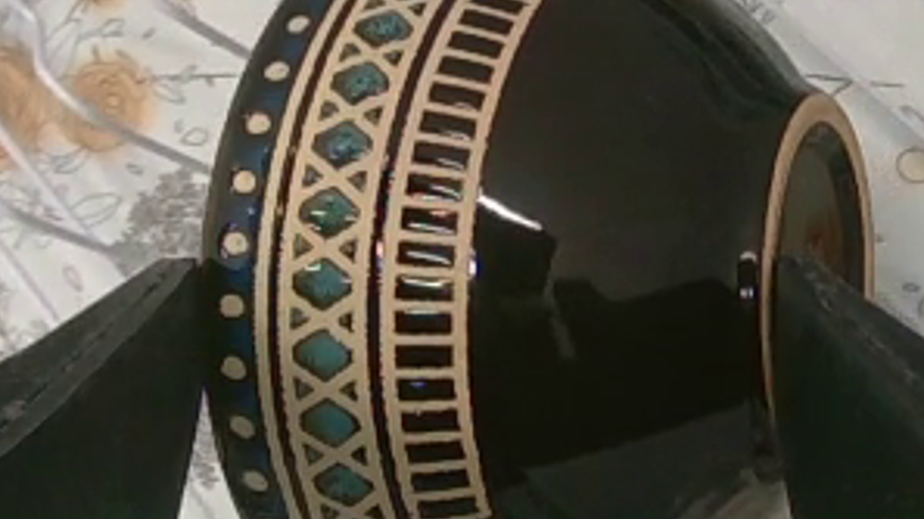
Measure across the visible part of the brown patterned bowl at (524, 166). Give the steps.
Real size ≈ 6.9 cm
Edges: (215, 168), (762, 398)
Size in pixels = √((762 − 215)² + (398 − 168)²) = 593 px
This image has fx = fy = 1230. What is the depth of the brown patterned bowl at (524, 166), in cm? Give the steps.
Depth = focal length × real size / size in pixels = 1230 × 6.9 / 593 = 14.3 cm
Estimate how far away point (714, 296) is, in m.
0.138
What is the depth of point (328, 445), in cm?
13.7
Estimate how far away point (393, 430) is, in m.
0.136
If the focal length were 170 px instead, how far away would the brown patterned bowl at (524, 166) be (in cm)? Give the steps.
Depth = focal length × real size / size in pixels = 170 × 6.9 / 593 = 2.0 cm
